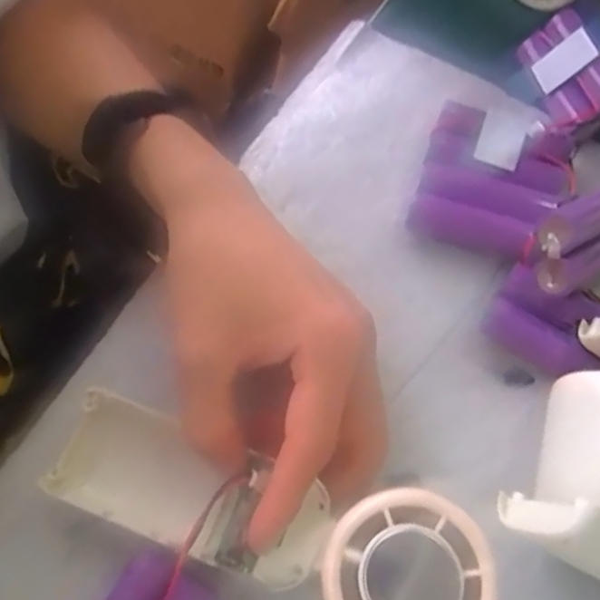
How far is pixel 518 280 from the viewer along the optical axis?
28.3 centimetres

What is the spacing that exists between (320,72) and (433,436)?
0.20m

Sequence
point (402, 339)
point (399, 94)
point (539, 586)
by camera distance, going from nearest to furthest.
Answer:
1. point (539, 586)
2. point (402, 339)
3. point (399, 94)

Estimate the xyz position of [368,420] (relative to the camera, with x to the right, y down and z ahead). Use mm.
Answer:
(26, 46, 241)

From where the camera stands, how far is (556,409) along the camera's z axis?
0.814 feet

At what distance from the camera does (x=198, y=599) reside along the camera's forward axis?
0.765ft

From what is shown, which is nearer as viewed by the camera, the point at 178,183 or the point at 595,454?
the point at 595,454

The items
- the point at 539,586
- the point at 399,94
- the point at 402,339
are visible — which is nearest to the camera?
the point at 539,586

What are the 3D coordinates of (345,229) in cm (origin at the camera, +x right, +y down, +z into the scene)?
(2.2, -3.4, 30.6)

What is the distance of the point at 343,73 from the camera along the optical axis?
1.120 ft

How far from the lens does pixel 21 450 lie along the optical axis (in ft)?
0.85

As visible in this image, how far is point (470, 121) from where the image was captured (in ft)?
1.01

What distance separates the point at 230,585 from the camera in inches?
9.32

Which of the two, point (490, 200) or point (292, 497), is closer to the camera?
point (292, 497)

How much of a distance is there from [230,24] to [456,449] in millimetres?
666

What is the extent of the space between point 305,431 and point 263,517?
3.3 centimetres

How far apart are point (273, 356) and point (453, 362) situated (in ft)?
0.33

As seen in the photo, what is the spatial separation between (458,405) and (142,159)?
173 millimetres

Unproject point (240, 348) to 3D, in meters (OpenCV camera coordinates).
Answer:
(-0.021, 0.017, 0.219)

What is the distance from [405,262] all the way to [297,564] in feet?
0.47

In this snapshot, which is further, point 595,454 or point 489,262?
point 489,262

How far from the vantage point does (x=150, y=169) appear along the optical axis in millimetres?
260

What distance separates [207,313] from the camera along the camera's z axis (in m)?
0.23
